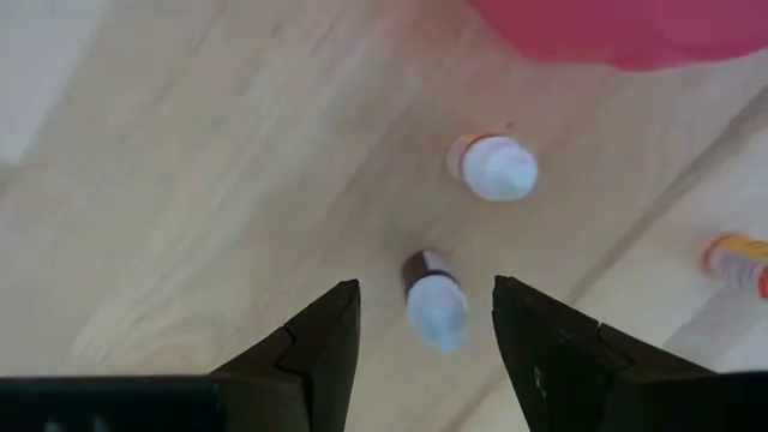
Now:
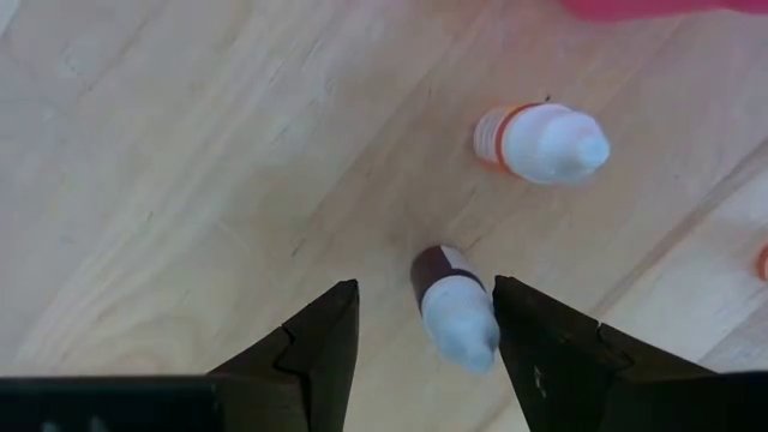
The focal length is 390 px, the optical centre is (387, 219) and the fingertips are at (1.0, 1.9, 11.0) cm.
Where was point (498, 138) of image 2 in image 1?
[460, 163]
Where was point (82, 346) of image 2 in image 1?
[121, 345]
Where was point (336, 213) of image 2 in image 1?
[335, 224]
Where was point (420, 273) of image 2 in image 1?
[406, 273]
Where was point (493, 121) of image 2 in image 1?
[459, 148]
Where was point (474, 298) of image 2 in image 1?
[452, 294]
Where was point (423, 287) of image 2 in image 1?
[408, 286]
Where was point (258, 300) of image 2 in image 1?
[270, 300]
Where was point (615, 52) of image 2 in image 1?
[564, 87]
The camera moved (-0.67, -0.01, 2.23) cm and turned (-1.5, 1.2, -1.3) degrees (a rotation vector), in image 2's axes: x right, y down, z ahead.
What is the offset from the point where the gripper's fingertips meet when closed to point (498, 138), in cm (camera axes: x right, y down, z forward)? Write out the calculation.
Match in image 1: (460, 163)
Lens distortion: small
Corrected for the turn = (460, 163) rotated by (1.5, -1.2, 1.3) degrees = (453, 154)
Parallax in x = 453 - 498 = -45 px
Pixels from centre = 453 - 387 = 66 px
Depth = (focal length · move right - pixels from centre · move ahead) / parallax = (390 · (-0.67) - 66 · 2.23) / (-45) = (-261.3 - 147.18) / (-45) = -408.48 / (-45) = 9.1 cm
Right of the camera = (x - centre x) · depth / focal length = (498 - 387) · 9.1 / 390 = 2.6 cm
Down from the camera = (y - centre y) · depth / focal length = (138 - 219) · 9.1 / 390 = -1.9 cm
From the fingertips = (right, down, depth) - fingertips = (2.6, -1.9, 9.1) - (1.0, 1.9, 11.0) = (1.6, -3.8, -1.9) cm
Would closing now pinch that exact spot? no
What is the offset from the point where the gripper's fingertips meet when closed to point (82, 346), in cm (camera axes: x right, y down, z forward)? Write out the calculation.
Match in image 1: (121, 345)
Lens distortion: small
Corrected for the turn = (121, 345) rotated by (1.5, -1.2, 1.3) degrees = (108, 329)
Parallax in x = 108 - 82 = 26 px
Pixels from centre = 108 - 387 = -279 px
Depth = (focal length · move right - pixels from centre · move ahead) / parallax = (390 · (-0.67) - (-279) · 2.23) / 26 = (-261.3 - (-622.17)) / 26 = 360.87 / 26 = 13.9 cm
Right of the camera = (x - centre x) · depth / focal length = (82 - 387) · 13.9 / 390 = -10.9 cm
Down from the camera = (y - centre y) · depth / focal length = (346 - 219) · 13.9 / 390 = 4.5 cm
From the fingertips = (right, down, depth) - fingertips = (-10.9, 4.5, 13.9) - (1.0, 1.9, 11.0) = (-11.9, 2.6, 2.9) cm
Would closing now pinch that exact spot? no
